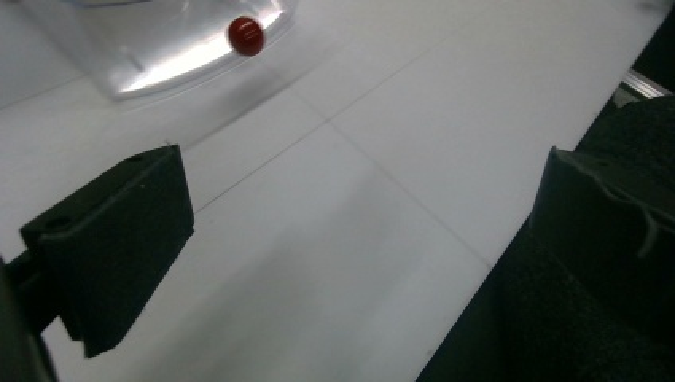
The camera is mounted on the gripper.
What distance separates the spot at pixel 107,77 from the camera, in millimeters? -> 169
Is the knob at 247,35 less than 92 mm from the camera? Reply YES or NO. -> NO
I'd like the distance from the camera to the spot at pixel 395,136. [millimeters] -> 187
how far apart the spot at pixel 384,23 and the knob at 247,35
[millimeters] -> 114
Relative to the camera, is the spot at pixel 527,225 nearer than the spot at pixel 384,23? Reply YES or NO. -> YES
For the log: distance between the spot at pixel 527,225 and the spot at pixel 298,153, in millimeters? -> 122
Which sits closer to the camera, the spot at pixel 156,363 or the spot at pixel 298,153, in this frame? -> spot at pixel 156,363
